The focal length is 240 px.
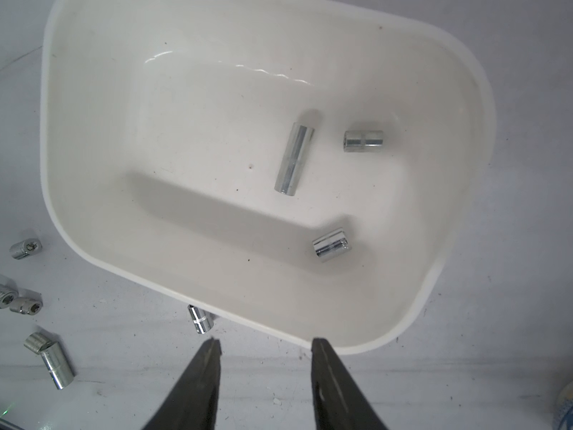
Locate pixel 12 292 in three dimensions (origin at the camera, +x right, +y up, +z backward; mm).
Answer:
(-311, -83, -247)

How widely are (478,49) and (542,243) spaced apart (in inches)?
5.17

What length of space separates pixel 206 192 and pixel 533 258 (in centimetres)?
25.0

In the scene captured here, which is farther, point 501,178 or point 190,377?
point 501,178

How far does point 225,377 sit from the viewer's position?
24.0cm

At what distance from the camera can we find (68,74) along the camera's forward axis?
0.470 ft

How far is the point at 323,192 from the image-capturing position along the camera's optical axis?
19.0 cm

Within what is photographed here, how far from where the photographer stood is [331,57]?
171mm

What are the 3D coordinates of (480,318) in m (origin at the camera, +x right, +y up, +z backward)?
(0.149, -0.074, -0.200)

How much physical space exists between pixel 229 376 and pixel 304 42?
11.09 inches

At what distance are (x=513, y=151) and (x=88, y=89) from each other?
0.294 m

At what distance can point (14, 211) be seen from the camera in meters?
0.231

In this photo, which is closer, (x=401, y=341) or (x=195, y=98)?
(x=195, y=98)

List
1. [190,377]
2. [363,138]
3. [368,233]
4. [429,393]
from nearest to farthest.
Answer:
[190,377]
[363,138]
[368,233]
[429,393]

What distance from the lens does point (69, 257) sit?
0.234 m

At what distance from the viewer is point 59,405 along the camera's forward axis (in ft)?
0.912

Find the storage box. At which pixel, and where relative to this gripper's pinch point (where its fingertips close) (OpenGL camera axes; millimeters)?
[53, 156], offset (-149, 87, -54)

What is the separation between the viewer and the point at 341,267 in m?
0.201
